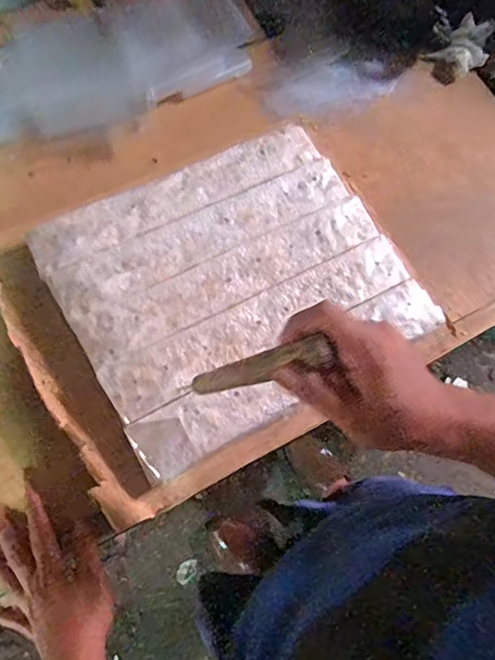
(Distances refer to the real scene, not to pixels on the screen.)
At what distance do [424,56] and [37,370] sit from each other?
0.705 metres

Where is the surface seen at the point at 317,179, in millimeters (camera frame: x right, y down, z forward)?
(88, -189, 628)

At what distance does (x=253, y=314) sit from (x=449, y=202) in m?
0.357

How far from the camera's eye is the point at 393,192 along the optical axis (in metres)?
0.696

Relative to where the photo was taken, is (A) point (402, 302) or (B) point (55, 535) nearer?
(B) point (55, 535)

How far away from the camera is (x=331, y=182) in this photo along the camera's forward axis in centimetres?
63.2

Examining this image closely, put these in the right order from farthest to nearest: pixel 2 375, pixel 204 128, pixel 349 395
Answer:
pixel 204 128 → pixel 2 375 → pixel 349 395

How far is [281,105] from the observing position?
720 mm

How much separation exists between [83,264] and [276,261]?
21.9cm

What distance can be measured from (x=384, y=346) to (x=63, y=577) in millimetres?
361

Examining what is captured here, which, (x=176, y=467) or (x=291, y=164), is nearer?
(x=176, y=467)

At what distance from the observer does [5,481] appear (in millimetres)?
546

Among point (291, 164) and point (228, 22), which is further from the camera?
point (228, 22)

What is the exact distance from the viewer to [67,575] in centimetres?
46.2

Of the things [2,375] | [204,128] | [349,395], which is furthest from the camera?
[204,128]

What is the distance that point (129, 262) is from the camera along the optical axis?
56.7cm

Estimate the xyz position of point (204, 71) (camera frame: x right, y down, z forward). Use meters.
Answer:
(-0.062, -0.375, 0.726)

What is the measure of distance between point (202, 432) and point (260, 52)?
1.894 feet

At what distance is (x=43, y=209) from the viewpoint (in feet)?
2.160

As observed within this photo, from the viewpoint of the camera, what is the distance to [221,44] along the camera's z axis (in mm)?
747

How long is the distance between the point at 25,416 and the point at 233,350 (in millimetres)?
253

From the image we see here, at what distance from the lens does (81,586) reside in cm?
45.6

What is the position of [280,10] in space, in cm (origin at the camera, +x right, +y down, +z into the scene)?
(5.1, -49.9, 78.0)
